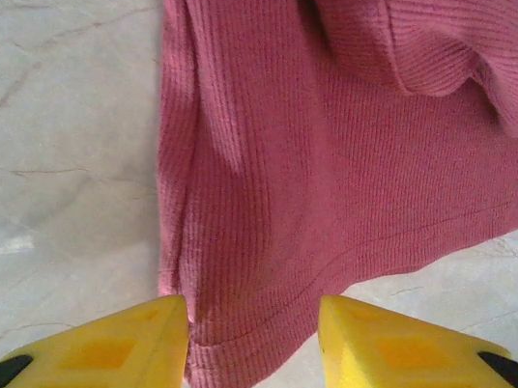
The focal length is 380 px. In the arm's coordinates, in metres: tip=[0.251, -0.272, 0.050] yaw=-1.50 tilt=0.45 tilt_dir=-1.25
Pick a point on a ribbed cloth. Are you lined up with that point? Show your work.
Ribbed cloth: pixel (354, 83)
Going straight down, the gripper lands at: (242, 298)
Gap right in the picture ~ 0.047 m
Gap up in the picture ~ 0.050 m
Picture right, in the arm's axes = (cos(yaw), sin(yaw)) = (cos(-1.50), sin(-1.50)) = (0.071, -0.997)
Picture up, in the arm's axes = (-sin(yaw), cos(yaw)) = (0.997, 0.071)
Move = gap right * picture right + gap up * picture up = 0.047 * (0.071, -0.997) + 0.050 * (0.997, 0.071) = (0.053, -0.043) m
Target = tip + move = (0.251, -0.272) + (0.053, -0.043) = (0.304, -0.315) m
Distance to move = sqrt(0.053**2 + (-0.043)**2) = 0.068 m
Lined up (within 0.02 m)? 0.068 >= 0.02, so no
